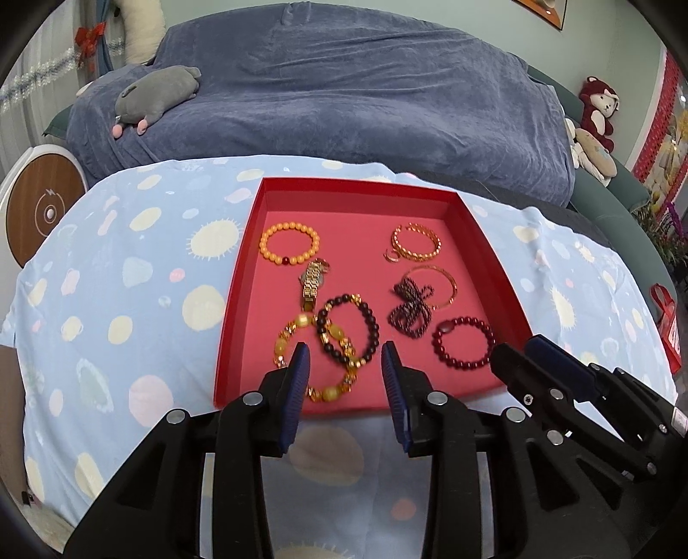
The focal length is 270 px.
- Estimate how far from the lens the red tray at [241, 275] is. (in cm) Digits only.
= 20.1
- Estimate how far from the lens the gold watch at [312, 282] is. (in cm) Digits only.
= 23.5
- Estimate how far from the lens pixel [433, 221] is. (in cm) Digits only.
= 33.1
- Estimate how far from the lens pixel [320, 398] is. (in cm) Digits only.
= 18.1
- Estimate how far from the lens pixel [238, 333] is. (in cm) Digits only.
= 19.1
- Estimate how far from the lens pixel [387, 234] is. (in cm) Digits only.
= 30.4
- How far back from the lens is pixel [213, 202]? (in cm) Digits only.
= 31.5
